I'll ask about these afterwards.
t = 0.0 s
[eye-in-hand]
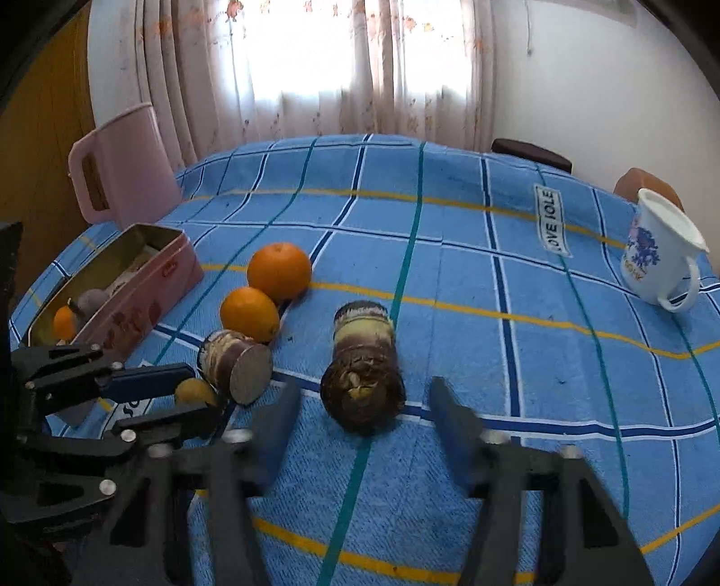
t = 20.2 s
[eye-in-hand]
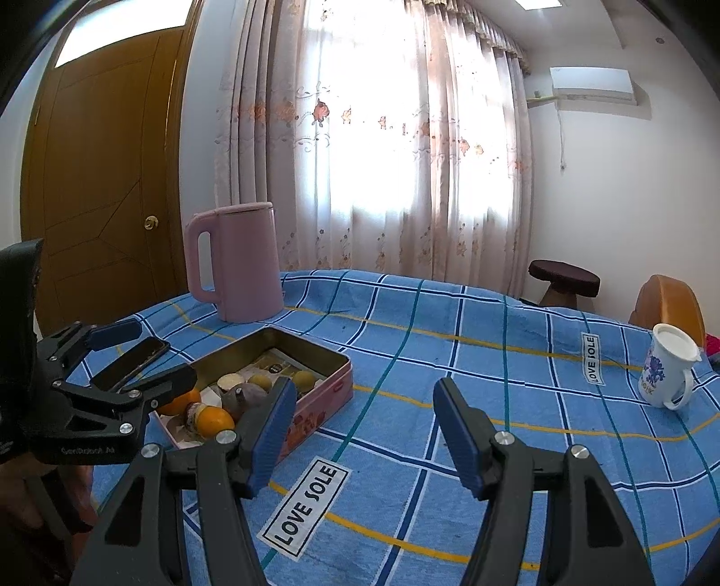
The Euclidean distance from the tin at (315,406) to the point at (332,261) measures 1.041 m.
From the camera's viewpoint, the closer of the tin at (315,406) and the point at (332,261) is the tin at (315,406).
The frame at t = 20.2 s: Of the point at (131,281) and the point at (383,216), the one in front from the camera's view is the point at (131,281).
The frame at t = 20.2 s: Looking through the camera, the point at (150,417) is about 0.233 m away.
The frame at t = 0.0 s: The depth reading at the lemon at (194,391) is 0.118 m.
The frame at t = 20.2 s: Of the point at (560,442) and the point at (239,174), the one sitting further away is the point at (239,174).
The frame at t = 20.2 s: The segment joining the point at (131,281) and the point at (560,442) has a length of 1.291 m.
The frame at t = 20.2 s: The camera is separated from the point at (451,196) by 1.498 m.
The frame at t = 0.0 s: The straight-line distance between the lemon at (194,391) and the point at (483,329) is 0.171 m.
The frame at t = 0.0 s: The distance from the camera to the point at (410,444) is 0.119 m.
